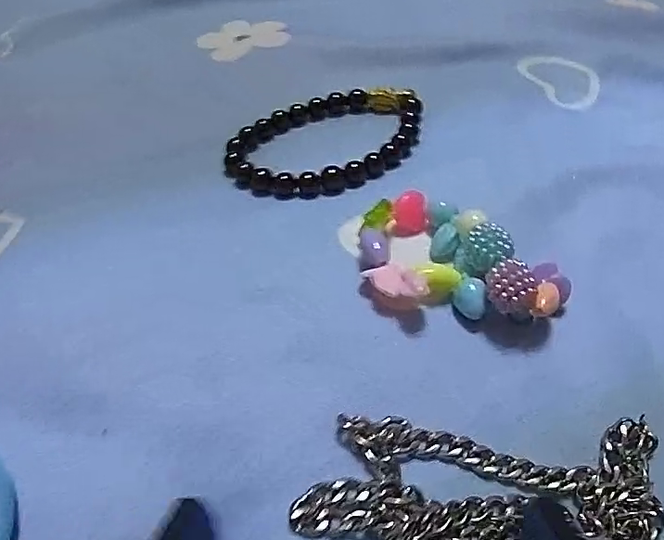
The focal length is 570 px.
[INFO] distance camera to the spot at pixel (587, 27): 26.0 cm.
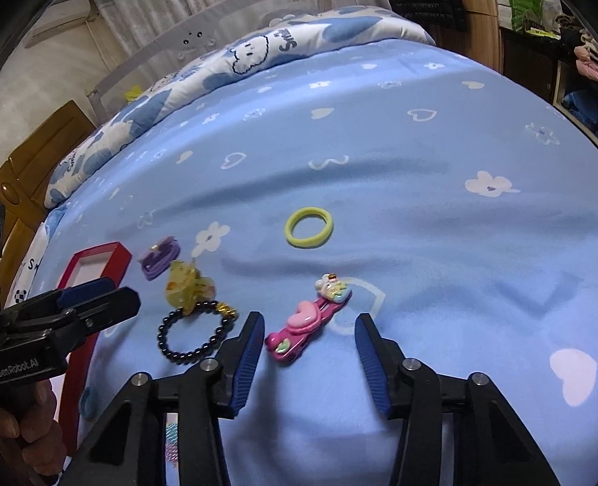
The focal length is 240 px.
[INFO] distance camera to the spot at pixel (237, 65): 68.5 cm.
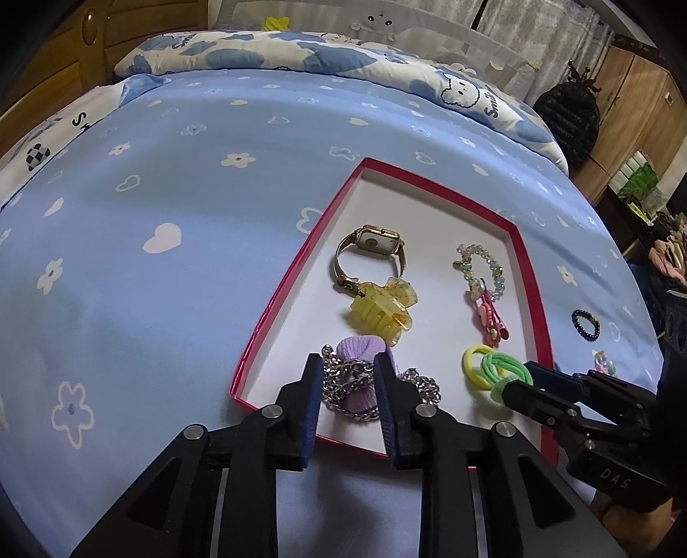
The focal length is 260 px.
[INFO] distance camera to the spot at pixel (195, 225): 20.0 cm.
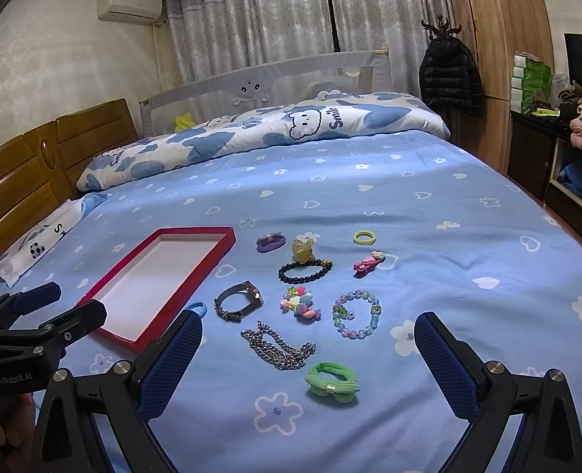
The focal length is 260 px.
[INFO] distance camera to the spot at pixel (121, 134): 156.8 cm.
